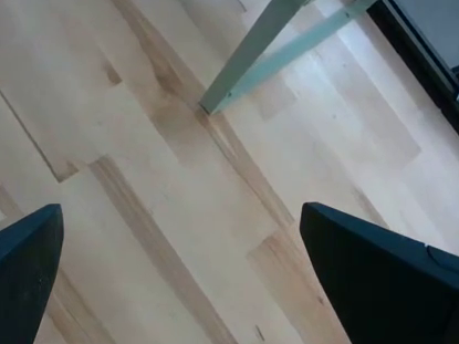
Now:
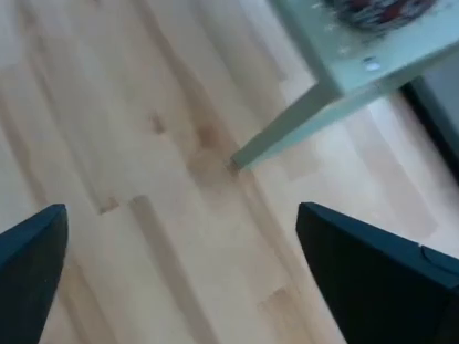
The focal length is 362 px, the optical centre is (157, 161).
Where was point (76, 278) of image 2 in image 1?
hidden
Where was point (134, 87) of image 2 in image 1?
[79, 37]
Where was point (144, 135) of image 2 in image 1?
[97, 89]
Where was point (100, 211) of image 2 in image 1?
[58, 180]
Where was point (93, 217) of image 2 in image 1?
[52, 187]
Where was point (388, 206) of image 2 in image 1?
[369, 134]
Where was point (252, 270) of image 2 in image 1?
[236, 220]
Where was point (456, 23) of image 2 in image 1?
out of view
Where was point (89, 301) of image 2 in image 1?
[59, 280]
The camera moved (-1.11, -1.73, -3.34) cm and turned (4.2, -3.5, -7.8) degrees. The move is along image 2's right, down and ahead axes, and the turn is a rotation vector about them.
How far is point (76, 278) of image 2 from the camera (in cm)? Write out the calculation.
In image 1: hidden, so can't triangulate
Depth by eye ≈ 28.5 cm
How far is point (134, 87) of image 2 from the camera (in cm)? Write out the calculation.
In image 1: (79, 37)
Lens distortion: small
Without the rotation = (79, 37) rotated by (-4.2, 3.5, 7.8) degrees = (118, 59)
Disparity in y = 59 - 87 = -28 px
Pixels from centre = 59 - 161 = -102 px
Depth = (focal length · move down - pixels from centre · move ahead) / disparity = (362 · (-1.73) - (-102) · (-3.34)) / (-28) = (-626.26 - 340.68) / (-28) = -966.94 / (-28) = 34.5 cm
